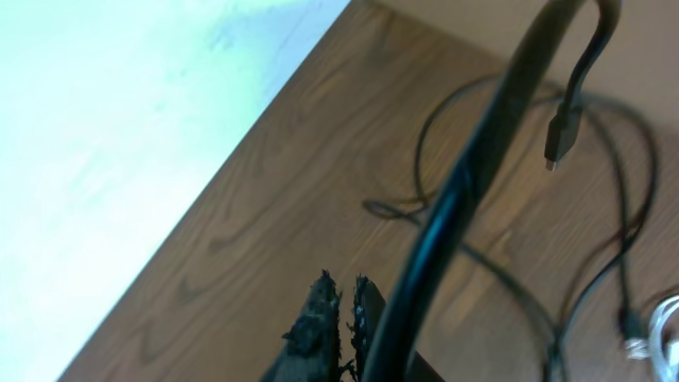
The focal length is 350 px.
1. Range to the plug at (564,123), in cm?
34.1 cm
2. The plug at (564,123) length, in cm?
6.6 cm
